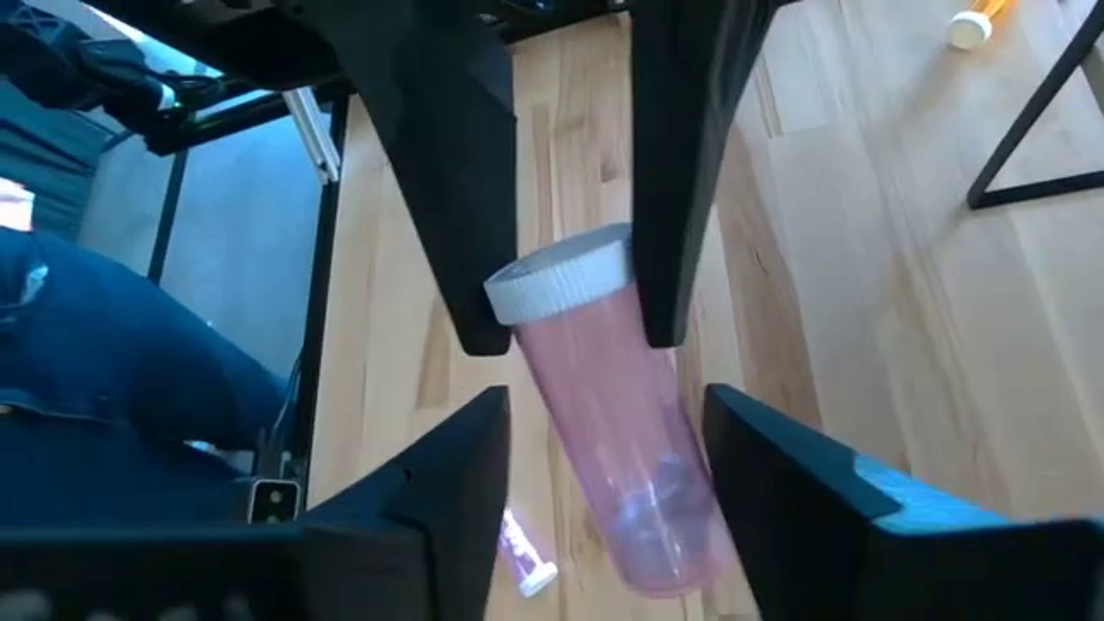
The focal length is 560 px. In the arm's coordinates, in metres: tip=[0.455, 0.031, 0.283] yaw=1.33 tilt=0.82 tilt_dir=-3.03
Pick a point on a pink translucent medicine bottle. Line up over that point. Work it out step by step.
Pink translucent medicine bottle: at (613, 439)
Where the gripper would land: (617, 406)
Offset right in the image ≈ 0.001 m
Offset up in the image ≈ -0.007 m
Image right, in the arm's axes = (cos(yaw), sin(yaw)) = (cos(1.33), sin(1.33)) = (0.238, 0.971)
Image up, in the arm's axes = (-sin(yaw), cos(yaw)) = (-0.971, 0.238)
Move = offset right × image right + offset up × image up = 0.001 × (0.238, 0.971) + (-0.007) × (-0.971, 0.238) = (0.007, -0.001) m
Target = tip + move = (0.455, 0.031) + (0.007, -0.001) = (0.462, 0.030) m
Distance to move = √(0.007² + (-0.001)²) = 0.007 m
Lined up to begin with (within 0.02 m)? 0.007 < 0.02, so yes
